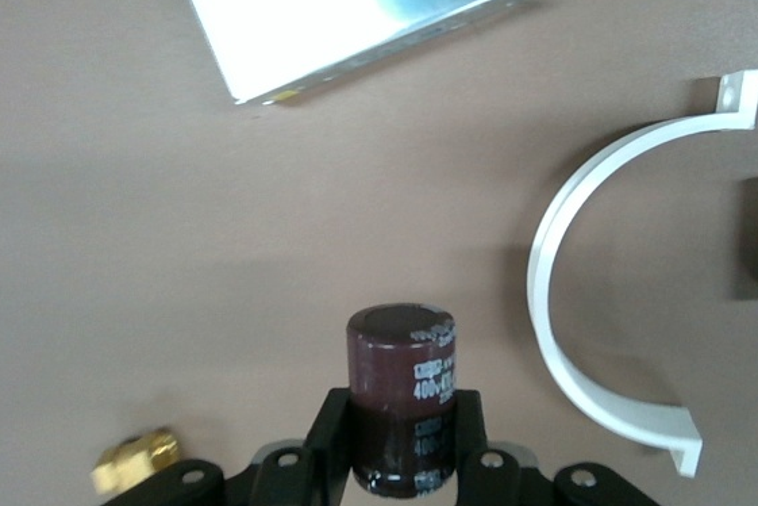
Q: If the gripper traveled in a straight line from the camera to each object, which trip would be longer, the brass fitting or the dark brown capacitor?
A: The brass fitting
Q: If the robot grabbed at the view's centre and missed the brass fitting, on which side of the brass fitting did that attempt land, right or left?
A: Right
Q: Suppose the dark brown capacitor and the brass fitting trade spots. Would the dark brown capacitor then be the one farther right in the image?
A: No
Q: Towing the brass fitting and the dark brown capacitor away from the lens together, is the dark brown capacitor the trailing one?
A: Yes
